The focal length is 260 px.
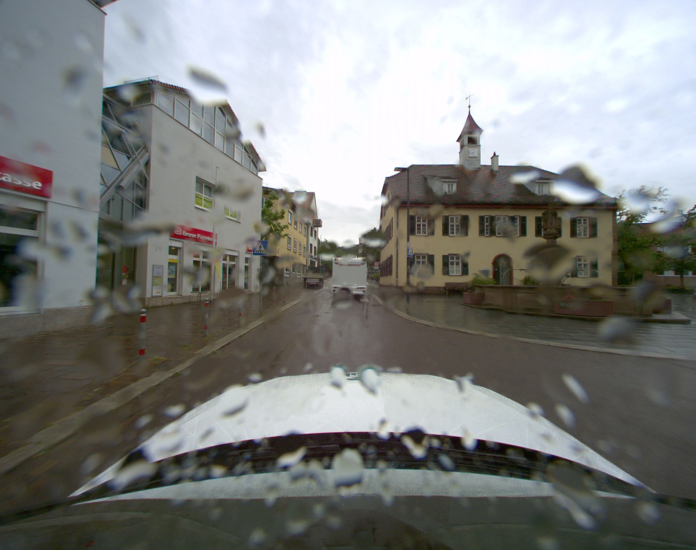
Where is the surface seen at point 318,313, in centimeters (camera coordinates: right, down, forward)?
(-137, 159, 1039)

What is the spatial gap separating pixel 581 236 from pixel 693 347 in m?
18.8

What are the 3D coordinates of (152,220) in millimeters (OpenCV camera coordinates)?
(-8652, -2261, 11248)

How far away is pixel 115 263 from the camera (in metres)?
10.4

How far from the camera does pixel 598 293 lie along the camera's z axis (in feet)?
29.5

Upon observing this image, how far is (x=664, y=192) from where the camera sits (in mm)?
24403

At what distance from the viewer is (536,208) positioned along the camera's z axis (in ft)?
66.7

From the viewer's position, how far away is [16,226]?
6.14m

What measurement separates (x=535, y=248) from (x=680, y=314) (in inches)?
481

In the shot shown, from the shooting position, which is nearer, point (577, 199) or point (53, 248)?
point (53, 248)

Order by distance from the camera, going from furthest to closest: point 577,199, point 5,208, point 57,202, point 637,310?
point 577,199 > point 637,310 > point 57,202 > point 5,208

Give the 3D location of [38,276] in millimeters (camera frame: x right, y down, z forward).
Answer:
(-7707, 76, 6380)

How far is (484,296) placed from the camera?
40.6ft

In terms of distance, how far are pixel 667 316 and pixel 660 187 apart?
26.1 m

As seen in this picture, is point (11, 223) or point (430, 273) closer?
point (11, 223)

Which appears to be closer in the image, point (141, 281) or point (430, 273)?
point (141, 281)

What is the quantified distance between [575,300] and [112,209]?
15427mm

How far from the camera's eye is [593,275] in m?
20.1

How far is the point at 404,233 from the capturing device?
20.5 m

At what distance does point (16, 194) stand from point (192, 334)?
494 cm

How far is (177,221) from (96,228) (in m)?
5.47

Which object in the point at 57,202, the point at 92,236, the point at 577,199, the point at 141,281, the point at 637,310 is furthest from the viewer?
the point at 577,199

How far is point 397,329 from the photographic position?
7224mm
